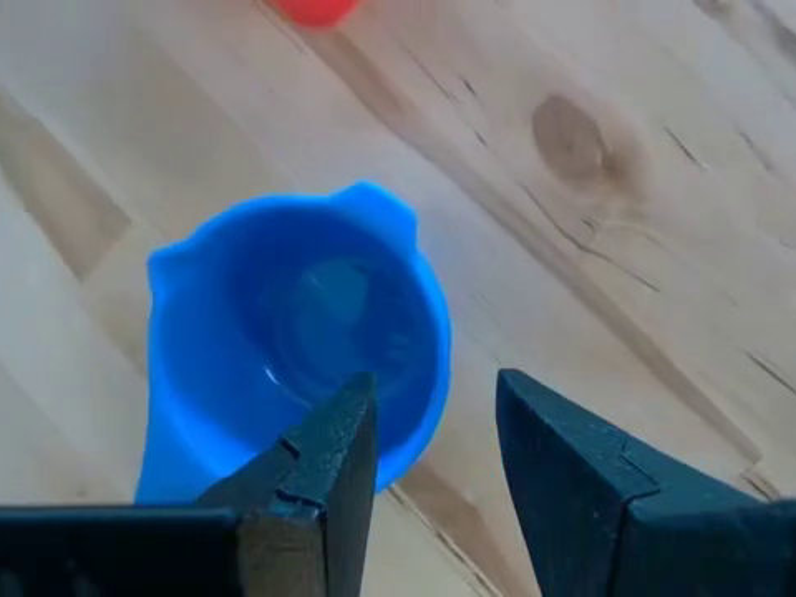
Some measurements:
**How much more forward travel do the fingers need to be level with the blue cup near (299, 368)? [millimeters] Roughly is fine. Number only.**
59

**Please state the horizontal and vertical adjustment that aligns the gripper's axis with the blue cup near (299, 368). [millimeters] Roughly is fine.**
40 to the left, then 26 down

